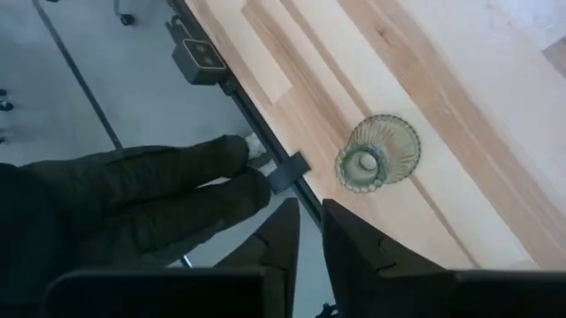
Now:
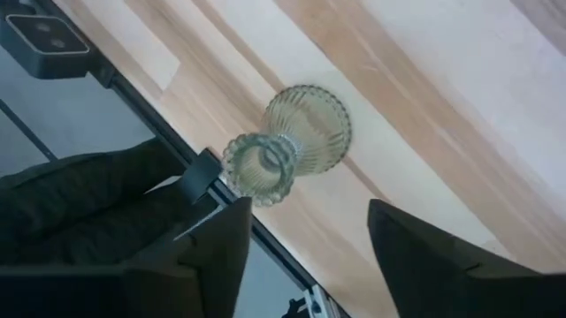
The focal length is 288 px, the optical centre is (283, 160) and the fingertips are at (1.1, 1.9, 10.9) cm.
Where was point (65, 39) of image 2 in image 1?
[212, 58]
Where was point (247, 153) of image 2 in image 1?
[354, 155]
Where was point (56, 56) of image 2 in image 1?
[207, 69]
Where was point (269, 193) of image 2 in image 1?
[365, 185]
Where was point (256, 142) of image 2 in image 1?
[365, 148]
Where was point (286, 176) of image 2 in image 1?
[384, 174]
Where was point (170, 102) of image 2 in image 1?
[276, 113]
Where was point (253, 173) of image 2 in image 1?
[352, 170]
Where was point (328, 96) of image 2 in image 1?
[407, 126]
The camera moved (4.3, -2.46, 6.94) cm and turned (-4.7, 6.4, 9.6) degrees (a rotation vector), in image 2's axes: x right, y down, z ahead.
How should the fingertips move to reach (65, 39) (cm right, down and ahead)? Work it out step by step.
Same point in image 1: (212, 58)
Lens distortion: small
With the camera's turn undone = (212, 58) rotated by (4.7, -6.4, -9.6) degrees = (154, 43)
Shift in x = 154 - 65 = 89 px
Pixels from centre = 154 - 283 = -129 px
Depth = (focal length · move right - pixels from centre · move ahead) / shift = (288 · 4.3 - (-129) · 6.94) / 89 = (1238.4 - (-895.26)) / 89 = 2133.66 / 89 = 24.0 cm
Right of the camera ≈ -18.4 cm
Down from the camera ≈ -10.2 cm
From the fingertips = (right, down, depth) - fingertips = (-18.4, -10.2, 24.0) - (1.1, 1.9, 10.9) = (-19.5, -12.1, 13.1) cm
Between the fingers? no
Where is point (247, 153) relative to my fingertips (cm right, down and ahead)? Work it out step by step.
Same point in image 1: (354, 155)
Lens distortion: small
With the camera's turn undone = (354, 155) rotated by (4.7, -6.4, -9.6) degrees = (317, 123)
Shift in x = 317 - 247 = 70 px
Pixels from centre = 317 - 283 = 34 px
Depth = (focal length · move right - pixels from centre · move ahead) / shift = (288 · 4.3 - 34 · 6.94) / 70 = (1238.4 - 235.96) / 70 = 1002.44 / 70 = 14.3 cm
Right of the camera = (x - centre x) · depth / focal length = (247 - 283) · 14.3 / 288 = -1.8 cm
Down from the camera = (y - centre y) · depth / focal length = (153 - 160) · 14.3 / 288 = -0.3 cm
From the fingertips = (right, down, depth) - fingertips = (-1.8, -0.3, 14.3) - (1.1, 1.9, 10.9) = (-2.9, -2.2, 3.4) cm
Between the fingers? no
